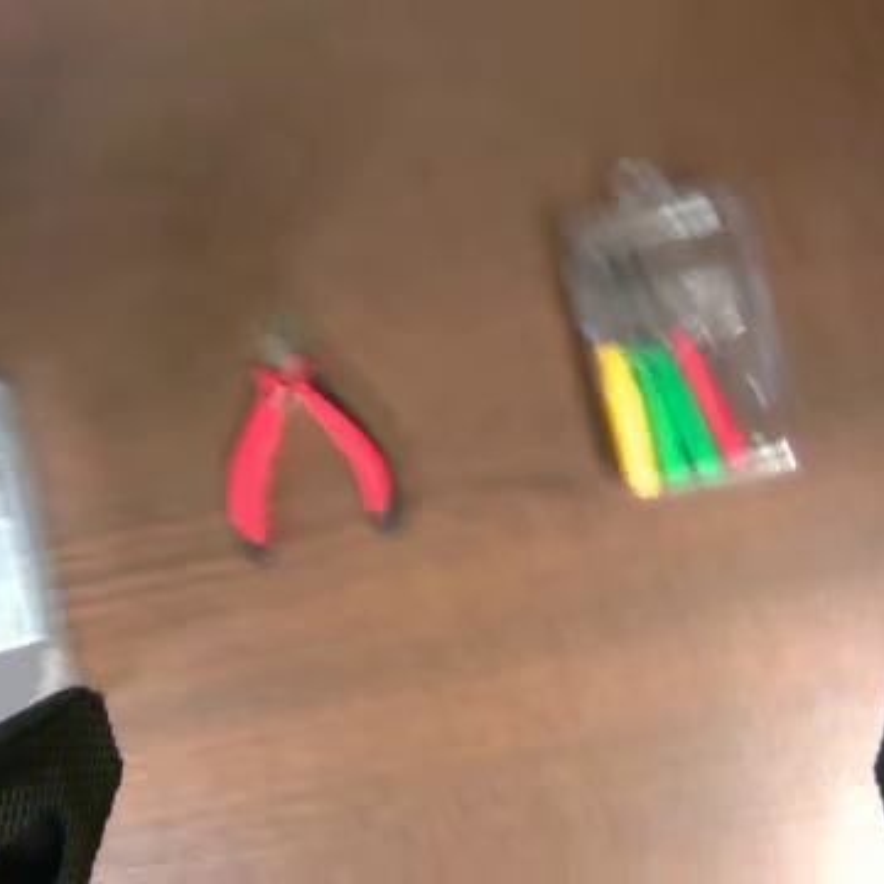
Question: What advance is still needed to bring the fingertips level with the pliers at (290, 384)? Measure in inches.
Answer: It's 9.8 in.

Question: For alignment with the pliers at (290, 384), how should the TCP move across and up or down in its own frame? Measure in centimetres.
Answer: Move 8.9 cm left and 4.9 cm down.

